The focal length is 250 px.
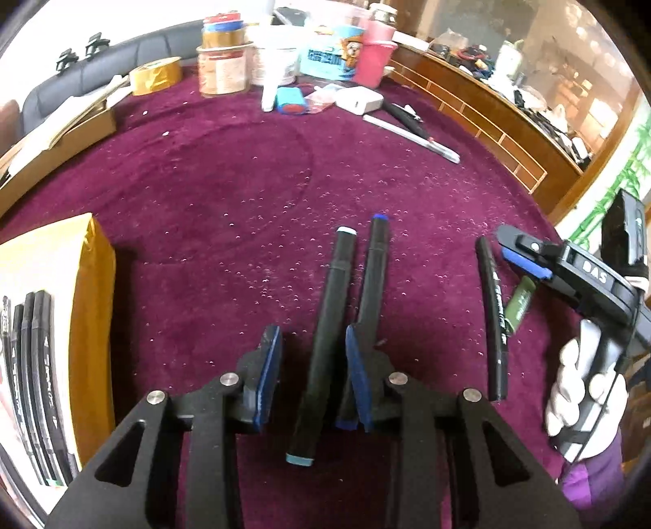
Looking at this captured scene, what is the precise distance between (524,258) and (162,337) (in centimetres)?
26.2

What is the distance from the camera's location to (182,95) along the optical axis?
289 mm

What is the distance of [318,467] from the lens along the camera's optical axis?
9.9 cm

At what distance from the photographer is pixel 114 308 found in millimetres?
123

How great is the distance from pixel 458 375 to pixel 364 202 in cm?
15.3

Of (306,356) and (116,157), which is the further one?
(116,157)

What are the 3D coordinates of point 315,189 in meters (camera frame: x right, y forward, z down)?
(0.002, 0.202, -0.064)

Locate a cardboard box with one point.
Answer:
(61, 134)

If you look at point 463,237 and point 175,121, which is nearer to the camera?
point 463,237

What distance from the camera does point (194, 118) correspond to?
0.246 metres

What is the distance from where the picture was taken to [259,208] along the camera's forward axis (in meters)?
0.182

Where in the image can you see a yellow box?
[53,325]

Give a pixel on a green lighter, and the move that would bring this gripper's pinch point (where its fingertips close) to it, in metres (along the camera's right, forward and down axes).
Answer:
(521, 303), offset (0.182, 0.031, -0.003)

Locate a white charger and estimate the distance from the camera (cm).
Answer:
(360, 97), 28.6 cm

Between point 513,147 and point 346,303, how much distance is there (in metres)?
0.930

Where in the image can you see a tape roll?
[156, 75]

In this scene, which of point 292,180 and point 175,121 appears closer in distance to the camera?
point 292,180

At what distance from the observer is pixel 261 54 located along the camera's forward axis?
0.881 feet

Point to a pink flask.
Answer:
(374, 53)

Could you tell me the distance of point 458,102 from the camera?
2.300 feet

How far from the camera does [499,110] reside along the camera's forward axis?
569 millimetres

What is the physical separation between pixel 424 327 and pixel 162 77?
53.1cm

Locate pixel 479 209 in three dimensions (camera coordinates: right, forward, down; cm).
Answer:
(19.2, 23.8, -6.6)
